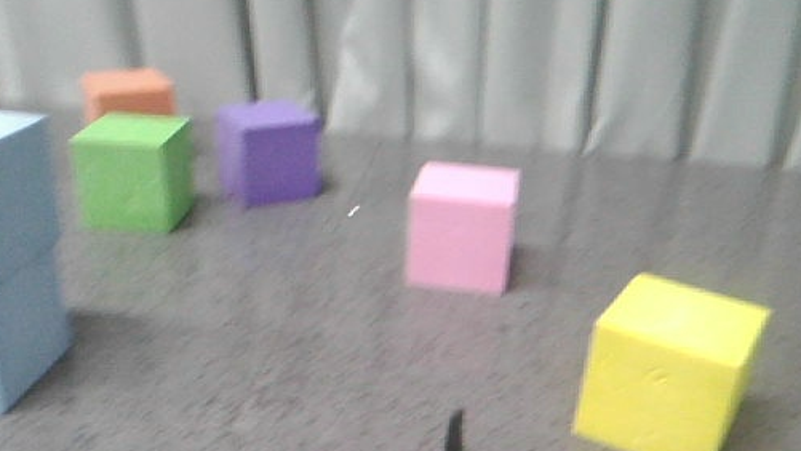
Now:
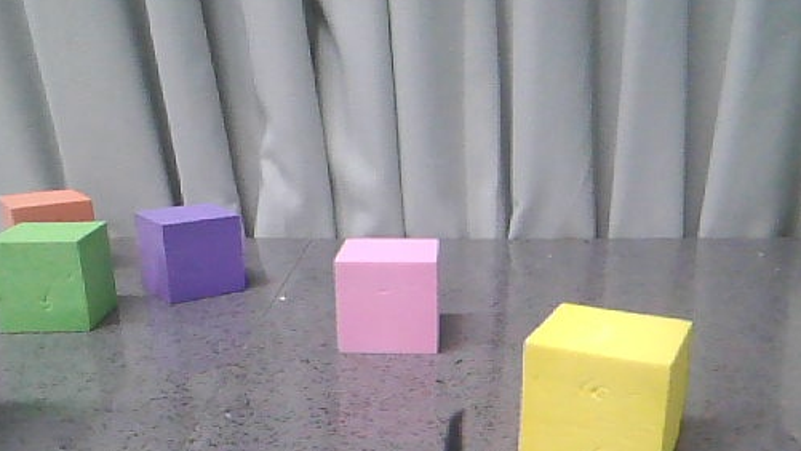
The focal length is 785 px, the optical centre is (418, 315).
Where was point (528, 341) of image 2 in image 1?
[600, 321]
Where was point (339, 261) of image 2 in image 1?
[417, 193]
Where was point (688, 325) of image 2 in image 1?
[763, 314]
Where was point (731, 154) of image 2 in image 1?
out of view
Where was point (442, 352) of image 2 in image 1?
[508, 292]
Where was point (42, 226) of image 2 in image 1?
[124, 123]
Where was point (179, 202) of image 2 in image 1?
[257, 86]
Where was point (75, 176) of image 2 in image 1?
[155, 48]
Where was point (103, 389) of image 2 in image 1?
[182, 305]
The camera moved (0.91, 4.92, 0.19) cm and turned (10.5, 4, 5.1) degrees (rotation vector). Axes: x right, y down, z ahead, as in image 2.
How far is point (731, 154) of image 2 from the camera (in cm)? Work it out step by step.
Same point in image 1: out of view, so can't triangulate
Estimated depth ≈ 75.2 cm
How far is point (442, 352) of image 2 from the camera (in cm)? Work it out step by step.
Same point in image 1: (508, 292)
Lens distortion: small
Without the rotation = (508, 292) rotated by (-10.5, -4, -5.1) degrees = (457, 431)
Shift in y = 431 - 352 = 79 px
Pixels from centre = 431 - 315 = 116 px
Depth = (focal length · move down - pixels from centre · move ahead) / shift = (785 · 4.92 - 116 · 0.19) / 79 = (3862.2 - 22.04) / 79 = 3840.16 / 79 = 48.6 cm
